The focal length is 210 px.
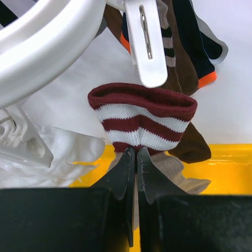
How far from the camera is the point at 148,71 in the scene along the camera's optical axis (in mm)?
104

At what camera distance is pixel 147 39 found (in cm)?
10.0

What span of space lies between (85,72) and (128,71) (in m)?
0.138

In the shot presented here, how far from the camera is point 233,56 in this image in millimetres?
469

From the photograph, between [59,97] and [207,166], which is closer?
[207,166]

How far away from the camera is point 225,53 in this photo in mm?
432

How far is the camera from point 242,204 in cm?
3.1

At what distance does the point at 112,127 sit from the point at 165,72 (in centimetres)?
5.0

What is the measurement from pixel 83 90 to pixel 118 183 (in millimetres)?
537

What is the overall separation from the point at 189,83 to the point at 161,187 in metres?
0.375

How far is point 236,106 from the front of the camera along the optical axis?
16.77 inches

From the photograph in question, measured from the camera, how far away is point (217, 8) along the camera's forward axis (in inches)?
21.07

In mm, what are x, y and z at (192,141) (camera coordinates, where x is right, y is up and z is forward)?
(99, -24, 303)

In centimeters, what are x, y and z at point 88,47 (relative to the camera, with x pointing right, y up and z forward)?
(-11.8, 24.6, 65.0)

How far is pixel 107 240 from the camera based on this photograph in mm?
41

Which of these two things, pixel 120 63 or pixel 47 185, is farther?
pixel 120 63

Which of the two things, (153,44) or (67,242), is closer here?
(67,242)
